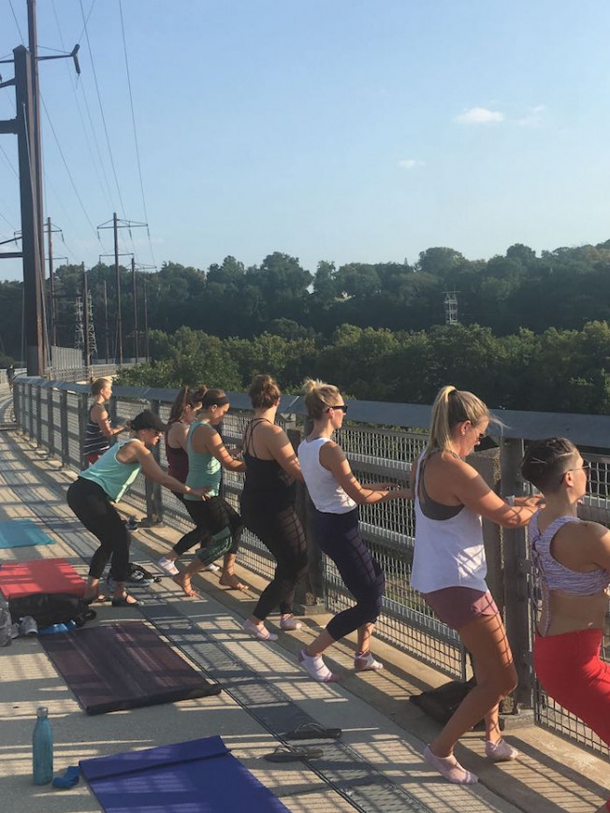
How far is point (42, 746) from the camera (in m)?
4.484
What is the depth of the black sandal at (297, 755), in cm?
476.2
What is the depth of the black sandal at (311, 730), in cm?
503.9
